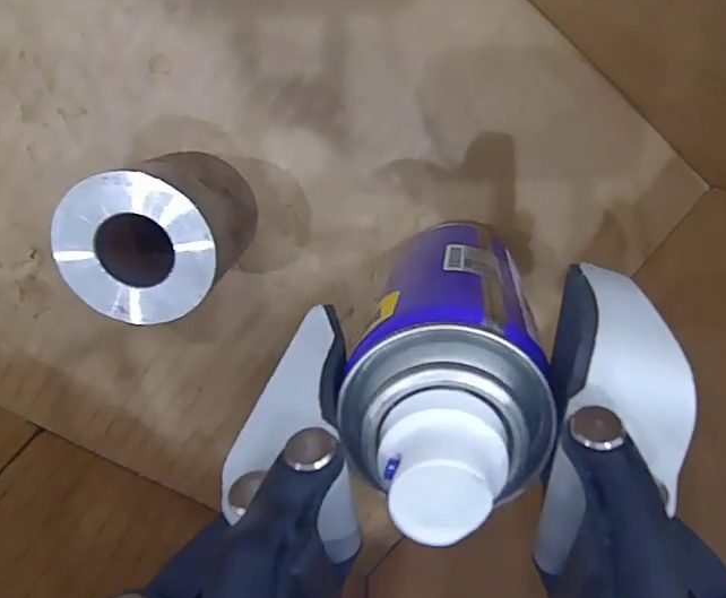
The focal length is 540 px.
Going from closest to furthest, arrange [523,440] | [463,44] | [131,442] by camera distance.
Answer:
1. [523,440]
2. [463,44]
3. [131,442]

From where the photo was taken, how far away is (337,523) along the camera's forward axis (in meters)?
0.087

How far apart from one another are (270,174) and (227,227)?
3.4cm

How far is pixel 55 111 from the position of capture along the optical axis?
0.180 metres

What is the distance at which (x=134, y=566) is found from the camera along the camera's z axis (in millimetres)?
199

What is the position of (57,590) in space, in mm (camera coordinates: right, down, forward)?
(-90, 87, 179)

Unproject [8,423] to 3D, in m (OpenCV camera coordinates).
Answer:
(-0.124, 0.045, 0.216)

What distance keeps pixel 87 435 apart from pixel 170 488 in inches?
1.43

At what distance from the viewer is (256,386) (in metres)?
0.214

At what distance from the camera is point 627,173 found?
17.9 centimetres

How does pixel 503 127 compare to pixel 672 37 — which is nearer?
pixel 672 37

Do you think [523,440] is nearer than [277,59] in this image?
Yes

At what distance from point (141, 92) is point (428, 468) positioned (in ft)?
0.498

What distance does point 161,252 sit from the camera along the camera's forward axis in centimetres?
15.4

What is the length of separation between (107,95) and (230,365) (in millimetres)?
97

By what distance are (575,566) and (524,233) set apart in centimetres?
13.1

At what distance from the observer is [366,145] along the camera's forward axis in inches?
7.10

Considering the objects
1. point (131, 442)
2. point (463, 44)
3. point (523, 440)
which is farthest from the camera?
point (131, 442)

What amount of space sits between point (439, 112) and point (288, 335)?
9.4 cm

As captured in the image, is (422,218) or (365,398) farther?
(422,218)

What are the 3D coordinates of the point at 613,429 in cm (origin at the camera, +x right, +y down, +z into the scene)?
(3.6, 2.0, 7.5)

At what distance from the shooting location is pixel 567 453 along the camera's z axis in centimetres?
7.6

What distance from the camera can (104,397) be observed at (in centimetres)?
21.7
